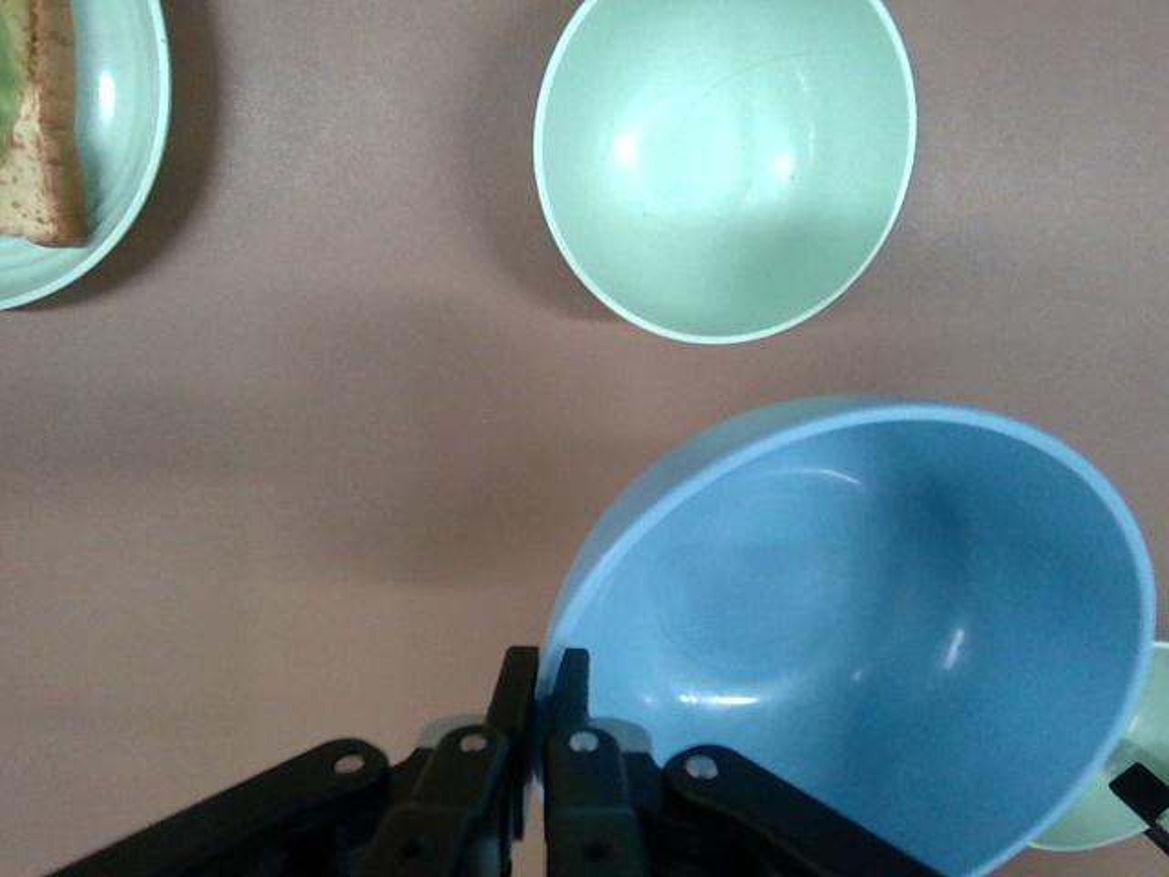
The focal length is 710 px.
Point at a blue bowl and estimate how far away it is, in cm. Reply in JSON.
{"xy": [886, 598], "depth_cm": 18.8}
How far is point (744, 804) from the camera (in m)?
0.101
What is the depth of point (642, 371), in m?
0.327
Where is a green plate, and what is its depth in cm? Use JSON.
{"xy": [123, 55], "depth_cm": 26.2}
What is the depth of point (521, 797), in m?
0.131
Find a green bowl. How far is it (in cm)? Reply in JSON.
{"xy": [724, 145], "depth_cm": 29.0}
